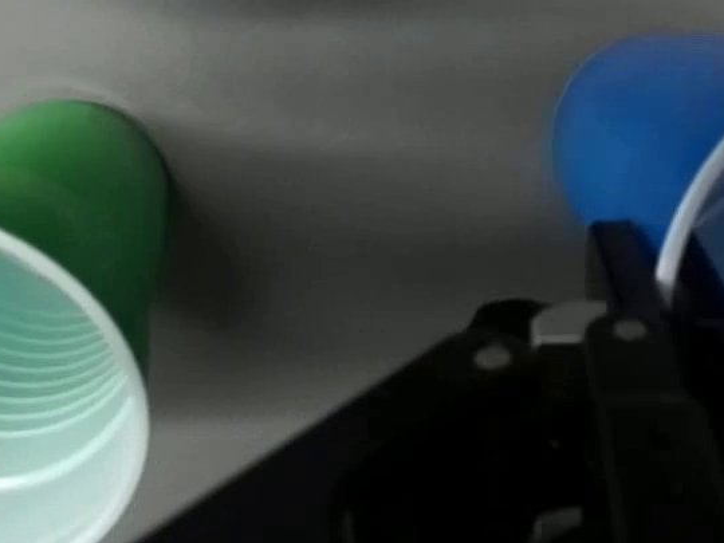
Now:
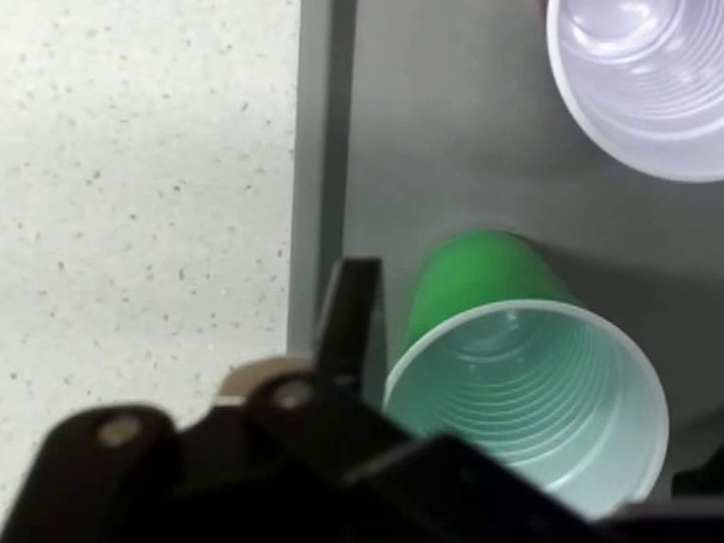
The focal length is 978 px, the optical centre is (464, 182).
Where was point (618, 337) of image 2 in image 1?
[20, 255]
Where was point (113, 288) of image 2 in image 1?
out of view
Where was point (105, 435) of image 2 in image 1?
on the gripper
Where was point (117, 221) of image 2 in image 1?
out of view
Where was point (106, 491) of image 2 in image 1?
on the gripper
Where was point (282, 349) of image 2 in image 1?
out of view
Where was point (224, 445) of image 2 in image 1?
on the gripper
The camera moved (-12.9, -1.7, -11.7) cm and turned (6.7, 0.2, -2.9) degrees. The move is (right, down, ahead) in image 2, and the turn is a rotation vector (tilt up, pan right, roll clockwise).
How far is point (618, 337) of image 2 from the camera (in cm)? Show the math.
Match in image 1: (20, 255)
Lens distortion: small
Corrected for the turn = (20, 255) rotated by (-6.7, -0.2, 2.9) degrees = (3, 349)
Shift in x = 3 − 618 = -615 px
Pixels from centre = 3 − 464 = -461 px
Depth = (focal length × move right − pixels from centre × move ahead) ÷ shift = (978 × (-12.9) − (-461) × (-11.7)) ÷ (-615) = (-12616.2 − 5393.7) ÷ (-615) = -18009.9 ÷ (-615) = 29.3 cm
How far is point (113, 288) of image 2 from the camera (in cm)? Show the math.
Match in image 1: out of view, so can't triangulate
Estimated depth ≈ 40.3 cm
